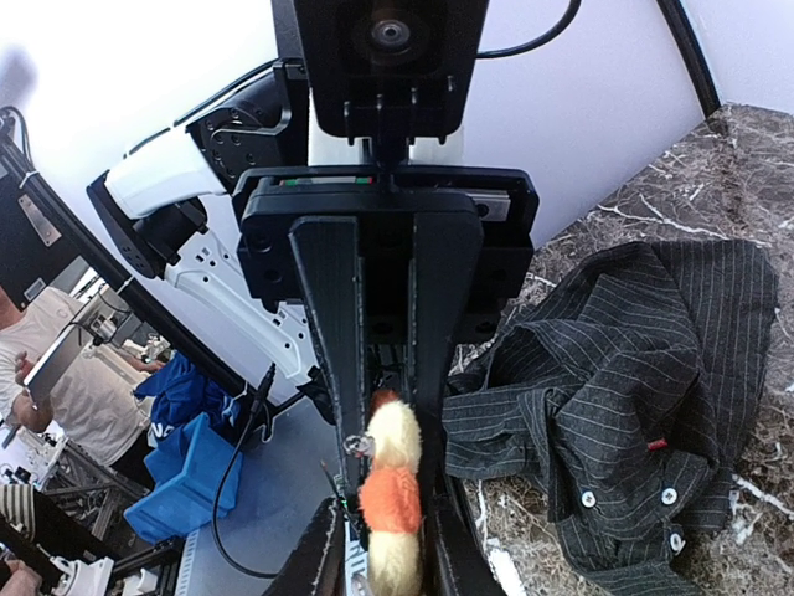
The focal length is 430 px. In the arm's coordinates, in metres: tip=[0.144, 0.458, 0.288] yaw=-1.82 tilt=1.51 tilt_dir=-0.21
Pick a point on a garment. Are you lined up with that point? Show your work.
Garment: pixel (615, 396)
Going straight down, the gripper lands at: (387, 514)
Error right in the picture ≈ 0.073 m
Error up in the picture ≈ 0.115 m
Picture right, in the arm's axes = (cos(yaw), sin(yaw)) = (cos(-1.82), sin(-1.82)) = (-0.247, -0.969)
Picture up, in the arm's axes = (-sin(yaw), cos(yaw)) = (0.969, -0.247)
Move = error right × picture right + error up × picture up = 0.073 × (-0.247, -0.969) + 0.115 × (0.969, -0.247) = (0.093, -0.099) m
New position = tip + move = (0.144, 0.458) + (0.093, -0.099) = (0.237, 0.359) m
Length of the move = √(0.093² + (-0.099)²) = 0.136 m
Lined up (within 0.02 m)? 0.136 ≥ 0.02, so no
